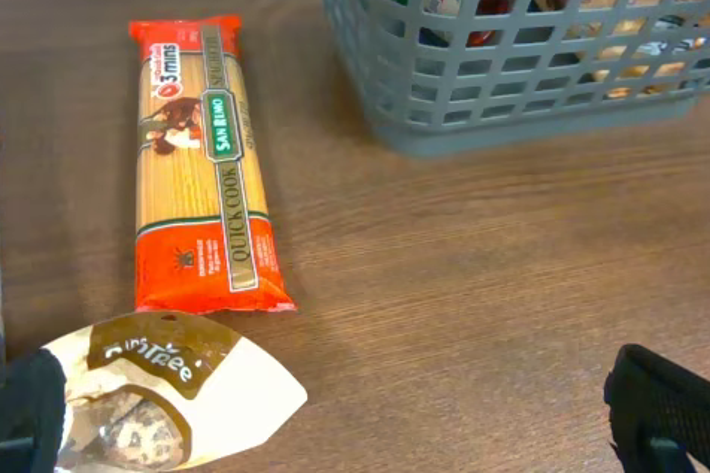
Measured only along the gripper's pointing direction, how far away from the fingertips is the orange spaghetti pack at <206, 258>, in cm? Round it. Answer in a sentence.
Along the tool axis, the orange spaghetti pack at <206, 258> sits beyond the tool tip by 17 centimetres.

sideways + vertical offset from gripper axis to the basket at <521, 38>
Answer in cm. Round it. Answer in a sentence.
To center the basket at <521, 38> on the tool axis, the gripper moves 10 centimetres to the right and 3 centimetres up.

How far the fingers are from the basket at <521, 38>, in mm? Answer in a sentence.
The distance separating the basket at <521, 38> from the fingertips is 283 millimetres.

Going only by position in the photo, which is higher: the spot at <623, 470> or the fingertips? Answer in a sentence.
In the photo, the fingertips appear higher than the spot at <623, 470>.

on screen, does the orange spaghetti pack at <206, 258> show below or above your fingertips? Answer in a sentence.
The orange spaghetti pack at <206, 258> appears above the fingertips in the photo.

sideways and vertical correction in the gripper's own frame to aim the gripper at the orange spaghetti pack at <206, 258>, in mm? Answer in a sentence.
Aligning the claw with the orange spaghetti pack at <206, 258> in the gripper's own frame takes 93 millimetres to the left and 83 millimetres down.

